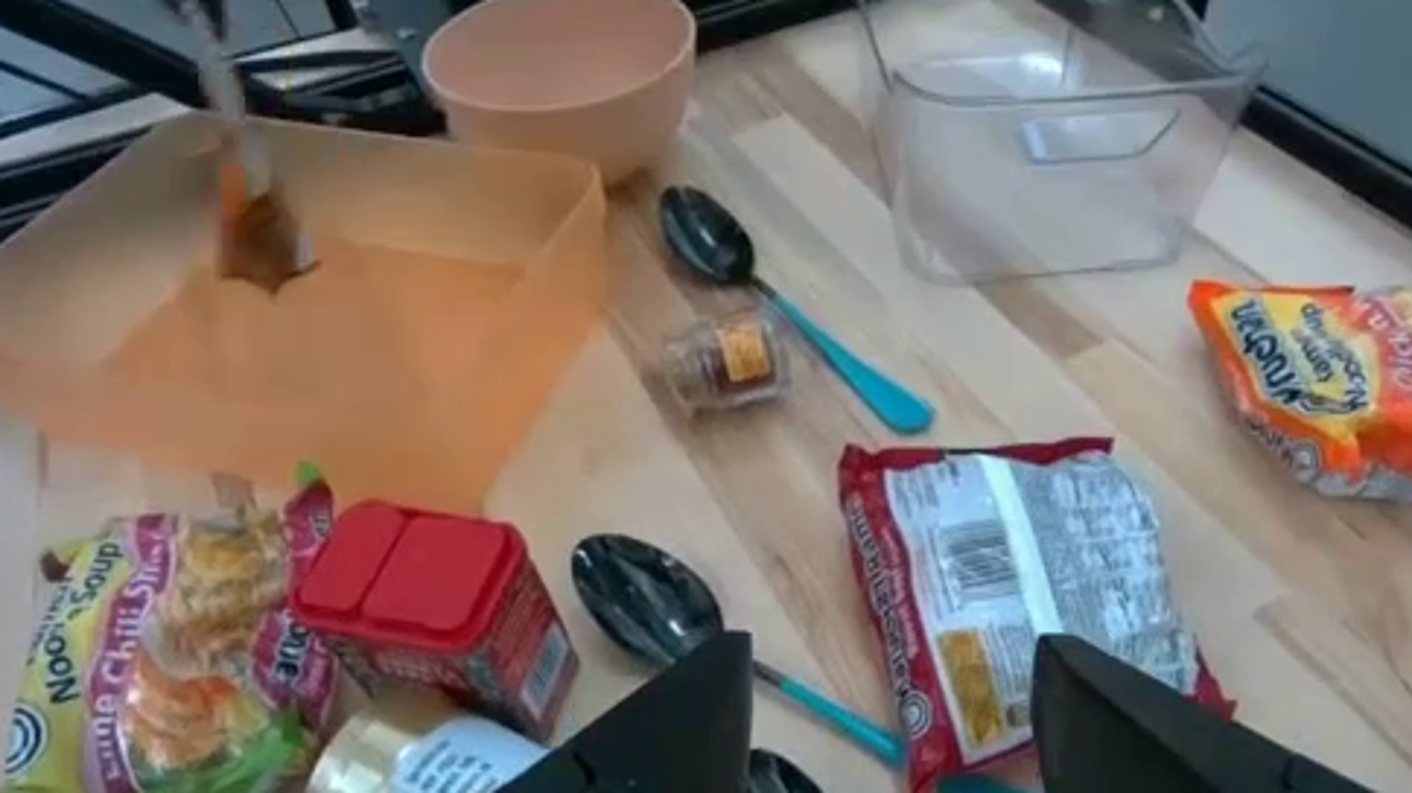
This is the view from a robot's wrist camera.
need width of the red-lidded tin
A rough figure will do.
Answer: 0.05 m
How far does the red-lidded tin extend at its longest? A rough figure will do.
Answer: 0.09 m
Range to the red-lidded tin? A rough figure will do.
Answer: 0.28 m
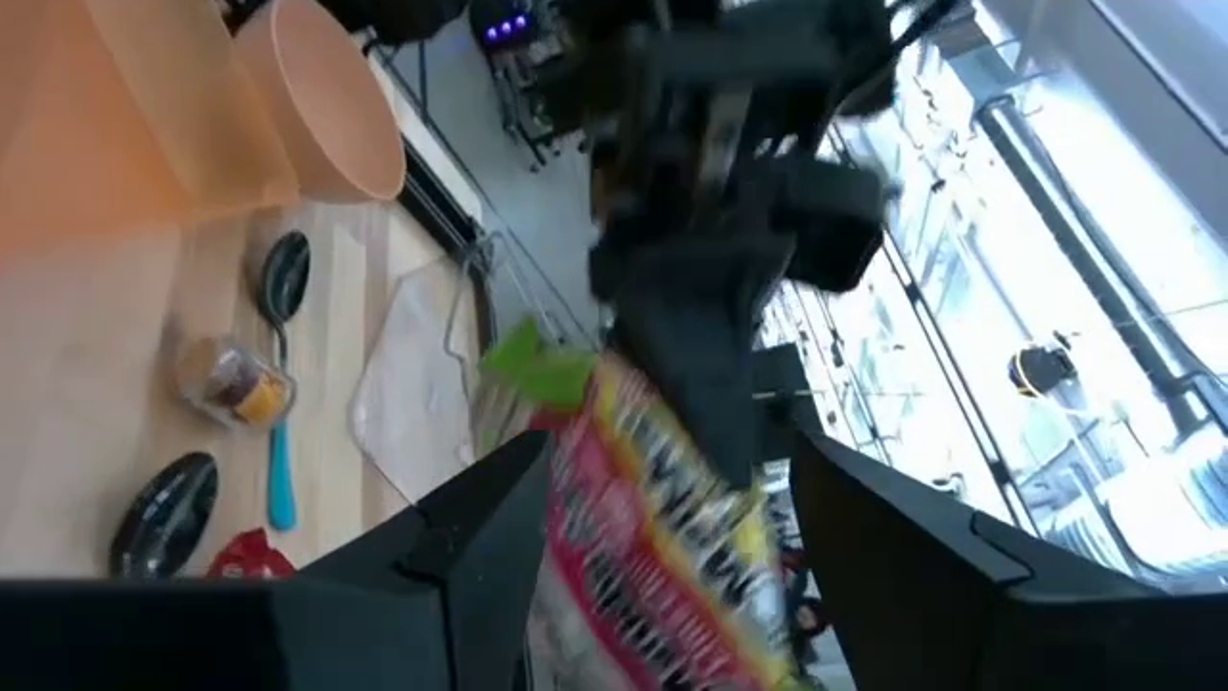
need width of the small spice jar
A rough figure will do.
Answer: 0.04 m
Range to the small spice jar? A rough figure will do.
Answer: 0.33 m
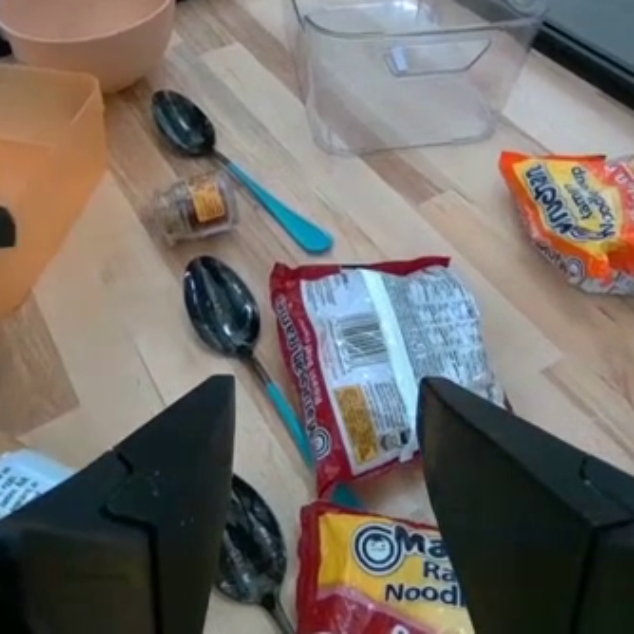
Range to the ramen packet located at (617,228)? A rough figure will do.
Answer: 0.37 m
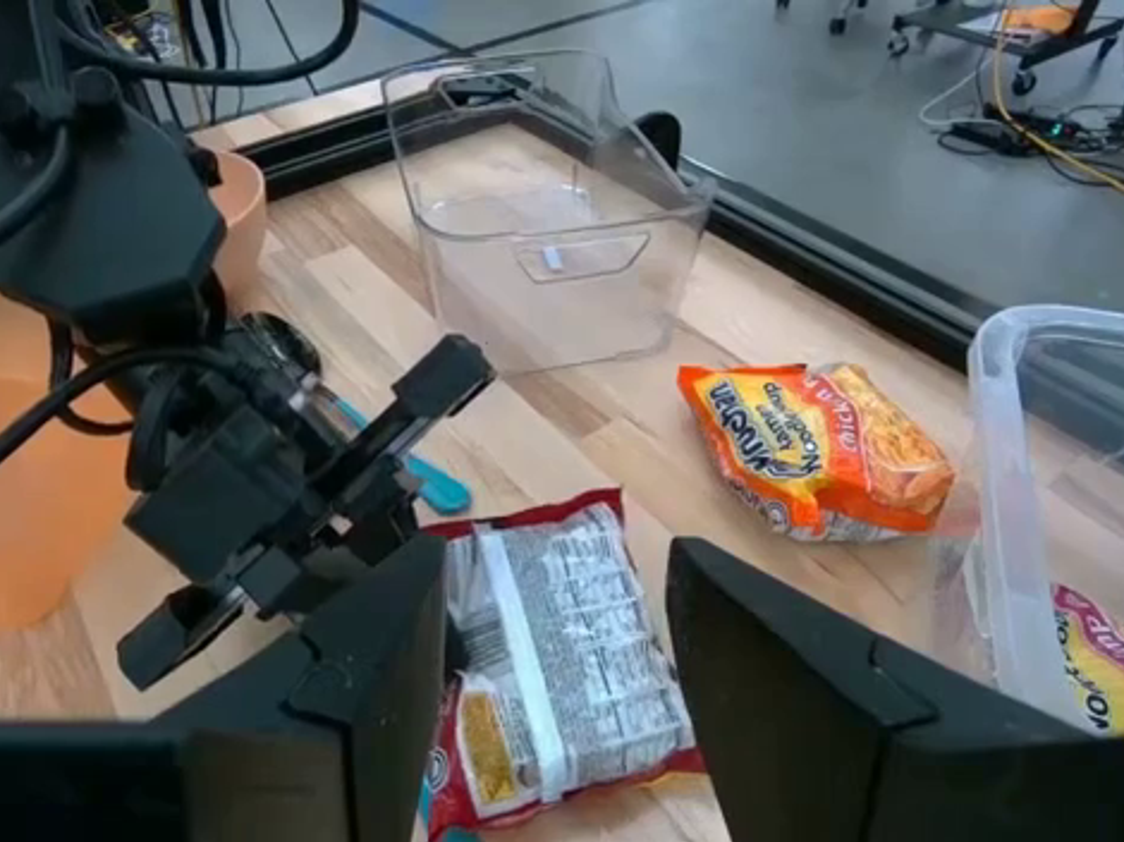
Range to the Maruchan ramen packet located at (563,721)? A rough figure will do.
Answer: 0.29 m
